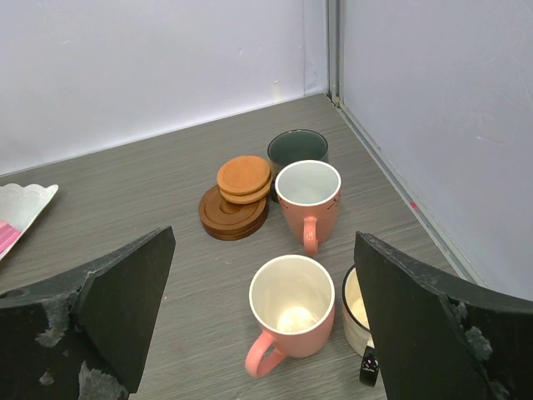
the dark green mug at pixel (298, 145) offset from gripper (L/R)	Right: 5.0 centimeters
gripper approach offset of the beige mug at pixel (358, 333)	2.1 centimeters
the beige mug at pixel (358, 333) horizontal side vs hand	Right
the pink mug at pixel (291, 289) sideways distance from gripper	Right: 2.9 centimeters
the dark green mug at pixel (298, 145) forward distance from tips along the tool axis	31.1 centimeters
